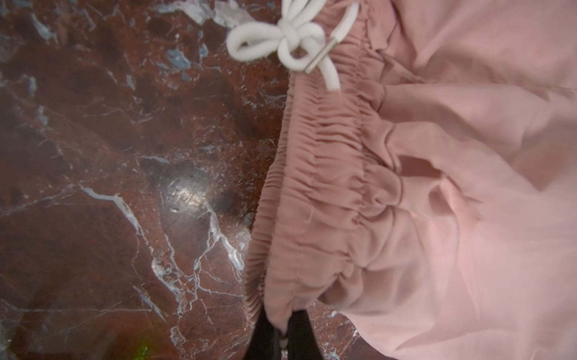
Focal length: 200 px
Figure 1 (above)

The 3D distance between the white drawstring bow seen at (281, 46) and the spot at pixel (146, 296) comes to 6.5 in.
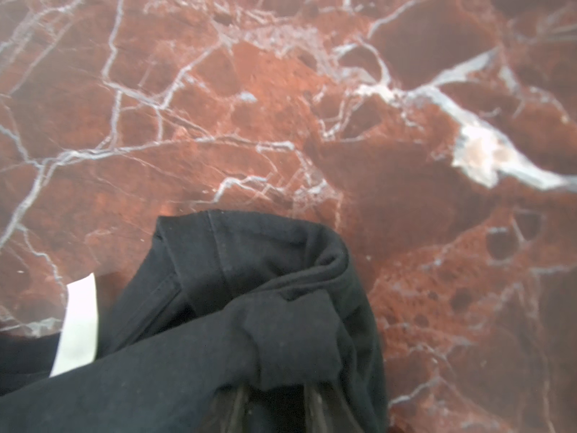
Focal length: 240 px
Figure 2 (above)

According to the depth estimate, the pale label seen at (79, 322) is 4.7 in from the camera.
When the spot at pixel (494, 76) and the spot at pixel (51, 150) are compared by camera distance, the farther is the spot at pixel (51, 150).
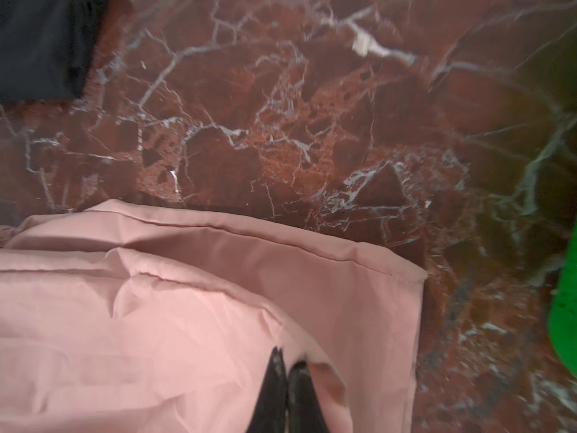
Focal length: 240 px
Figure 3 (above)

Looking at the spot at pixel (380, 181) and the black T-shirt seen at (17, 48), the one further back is the black T-shirt seen at (17, 48).
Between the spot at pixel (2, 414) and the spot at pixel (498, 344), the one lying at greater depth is the spot at pixel (2, 414).
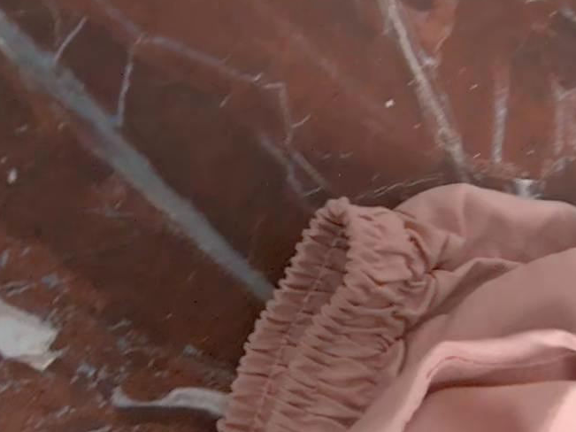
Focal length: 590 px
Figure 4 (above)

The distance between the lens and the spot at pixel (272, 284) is 7.4 in.
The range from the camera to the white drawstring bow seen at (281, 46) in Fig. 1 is 4.0 in.
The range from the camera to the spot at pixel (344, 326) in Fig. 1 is 6.7 in.
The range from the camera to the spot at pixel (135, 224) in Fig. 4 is 6.9 in.
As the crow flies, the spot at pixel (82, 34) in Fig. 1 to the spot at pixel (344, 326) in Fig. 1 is 9.5 in.
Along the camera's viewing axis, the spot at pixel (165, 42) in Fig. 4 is 7.2 in out.
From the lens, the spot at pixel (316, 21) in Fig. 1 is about 4.1 in away.
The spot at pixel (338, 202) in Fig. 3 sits 9.0 in from the camera.
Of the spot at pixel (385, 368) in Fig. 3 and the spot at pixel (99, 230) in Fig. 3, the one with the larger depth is the spot at pixel (99, 230) in Fig. 3.
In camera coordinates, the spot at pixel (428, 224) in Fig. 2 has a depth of 4.1 in.
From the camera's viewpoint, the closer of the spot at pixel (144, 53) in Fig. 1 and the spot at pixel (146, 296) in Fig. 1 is the spot at pixel (144, 53) in Fig. 1.
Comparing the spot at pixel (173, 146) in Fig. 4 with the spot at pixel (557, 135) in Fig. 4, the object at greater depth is the spot at pixel (557, 135) in Fig. 4.
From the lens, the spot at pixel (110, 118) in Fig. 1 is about 4.1 in away.
